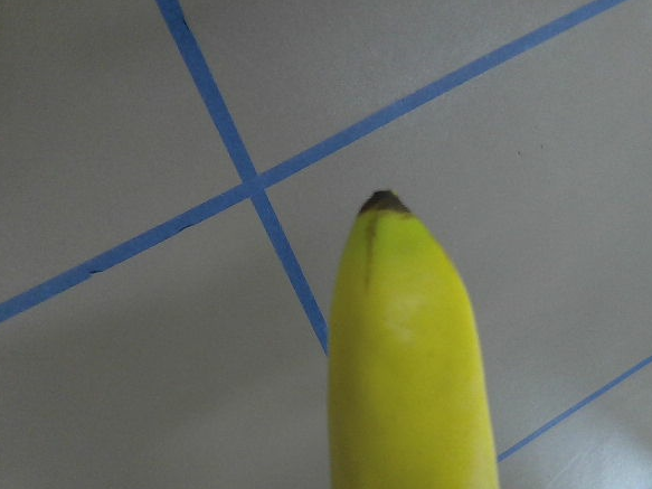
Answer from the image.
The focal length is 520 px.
* **spatial distance the surface at x=38, y=13 to the surface at x=59, y=373:** 19.8 cm
* **the surface at x=343, y=483 camera depth:** 12.7 cm
* **distance from the surface at x=396, y=488 to the surface at x=69, y=426:** 28.0 cm
* **dist the surface at x=437, y=182 to the surface at x=447, y=476:** 26.5 cm
* **depth to the surface at x=59, y=373:** 30.9 cm
* **the surface at x=437, y=182-the surface at x=396, y=488 closer to camera:** the surface at x=396, y=488
